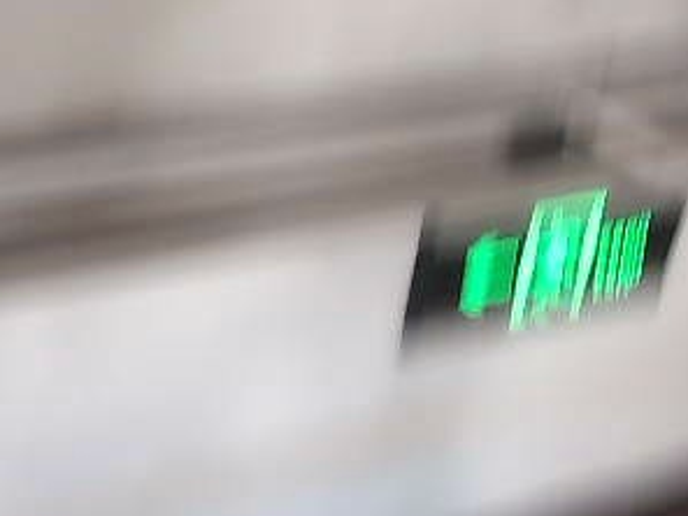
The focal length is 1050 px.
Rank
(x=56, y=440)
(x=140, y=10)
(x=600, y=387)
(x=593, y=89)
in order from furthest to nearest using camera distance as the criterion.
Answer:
(x=600, y=387) > (x=56, y=440) > (x=593, y=89) > (x=140, y=10)

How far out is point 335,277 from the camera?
43.63 inches

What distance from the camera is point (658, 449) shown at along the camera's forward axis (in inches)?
63.18

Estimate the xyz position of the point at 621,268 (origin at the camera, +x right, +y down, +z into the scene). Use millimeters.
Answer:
(341, 12, 1308)

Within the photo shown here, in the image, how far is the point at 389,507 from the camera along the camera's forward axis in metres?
1.39

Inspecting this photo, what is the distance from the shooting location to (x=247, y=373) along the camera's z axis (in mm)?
1134

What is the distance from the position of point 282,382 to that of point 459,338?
227 millimetres

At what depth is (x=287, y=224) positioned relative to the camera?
0.57 meters

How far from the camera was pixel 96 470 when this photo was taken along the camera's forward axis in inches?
43.84

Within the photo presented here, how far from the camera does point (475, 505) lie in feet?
4.83

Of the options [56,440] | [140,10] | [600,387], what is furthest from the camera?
[600,387]

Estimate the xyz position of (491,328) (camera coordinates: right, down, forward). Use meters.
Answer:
(0.176, 0.085, 1.269)

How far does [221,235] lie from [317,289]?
558 mm

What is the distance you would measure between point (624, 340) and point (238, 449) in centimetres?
54.1

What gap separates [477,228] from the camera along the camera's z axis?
1154 mm

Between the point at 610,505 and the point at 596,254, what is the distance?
54.1cm

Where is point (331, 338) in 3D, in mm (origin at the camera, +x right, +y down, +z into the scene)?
(-14, 88, 1158)

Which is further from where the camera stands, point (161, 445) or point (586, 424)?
point (586, 424)

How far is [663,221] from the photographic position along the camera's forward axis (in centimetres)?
129.3

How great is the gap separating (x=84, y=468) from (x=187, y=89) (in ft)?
2.18

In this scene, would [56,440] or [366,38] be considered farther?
[56,440]

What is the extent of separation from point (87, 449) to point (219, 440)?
15.0 centimetres

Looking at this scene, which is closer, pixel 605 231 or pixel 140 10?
pixel 140 10
